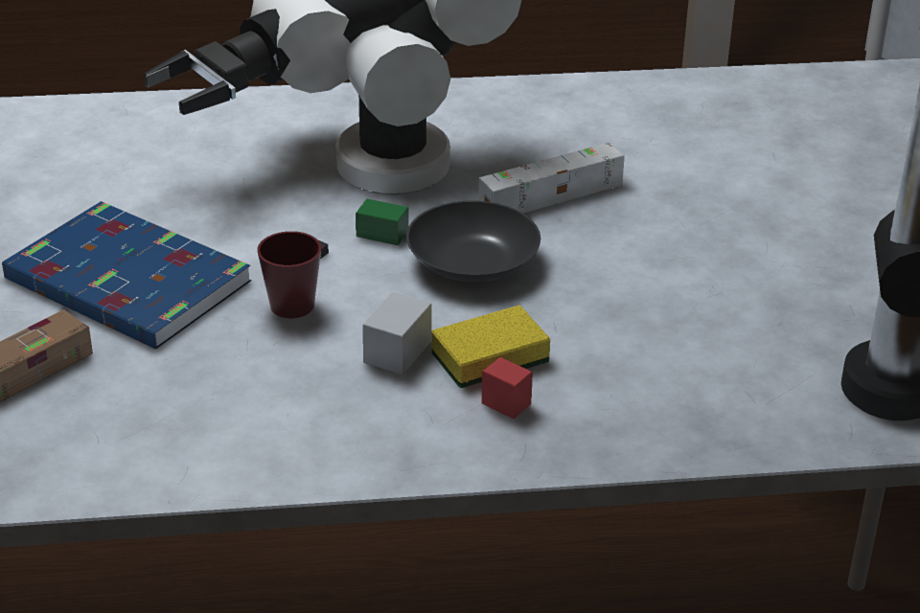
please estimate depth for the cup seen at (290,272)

about 6.1 ft

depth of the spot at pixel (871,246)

about 6.7 ft

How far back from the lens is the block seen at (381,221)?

about 6.6 ft

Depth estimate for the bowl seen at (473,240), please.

about 6.7 ft

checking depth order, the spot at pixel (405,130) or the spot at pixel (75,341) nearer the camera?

the spot at pixel (75,341)

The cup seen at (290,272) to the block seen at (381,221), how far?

about 0.6 ft

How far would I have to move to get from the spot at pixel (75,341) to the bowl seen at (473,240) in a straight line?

about 1.6 ft

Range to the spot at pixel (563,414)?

about 5.9 ft

